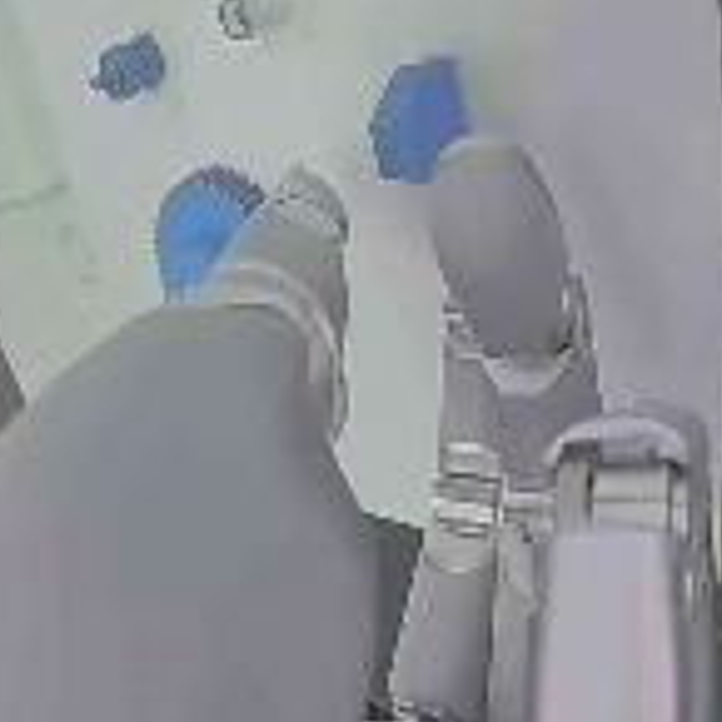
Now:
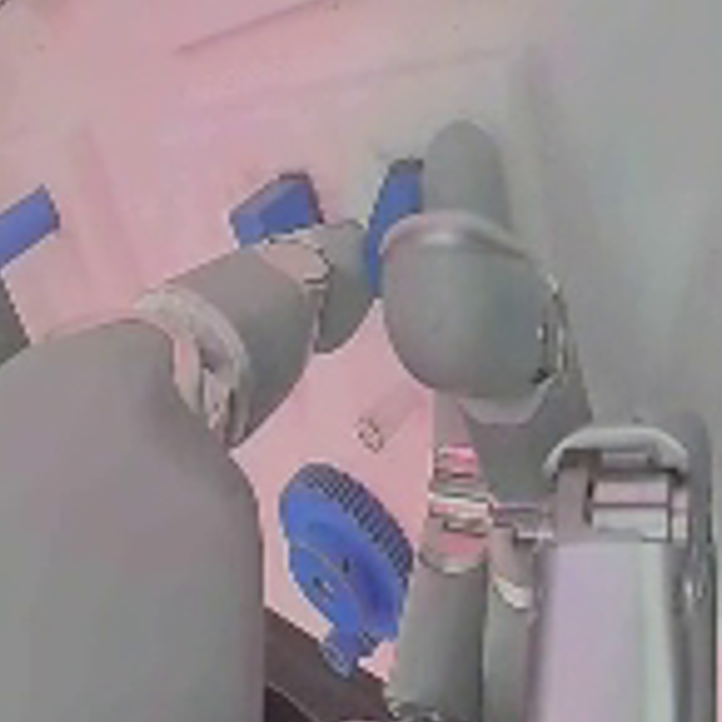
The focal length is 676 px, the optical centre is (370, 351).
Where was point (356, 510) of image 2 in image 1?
[227, 198]
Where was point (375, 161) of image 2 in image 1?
out of view
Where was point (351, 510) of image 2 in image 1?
[221, 198]
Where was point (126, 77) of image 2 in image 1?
out of view
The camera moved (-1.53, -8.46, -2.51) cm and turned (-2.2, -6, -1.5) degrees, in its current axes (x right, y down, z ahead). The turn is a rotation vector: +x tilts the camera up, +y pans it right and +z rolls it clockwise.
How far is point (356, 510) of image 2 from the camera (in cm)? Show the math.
Same point in image 1: (227, 198)
Lens distortion: too large to triangulate
Depth by eye ≈ 21.7 cm
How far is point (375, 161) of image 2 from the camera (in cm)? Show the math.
Same point in image 1: out of view, so can't triangulate
Depth by eye ≈ 13.9 cm
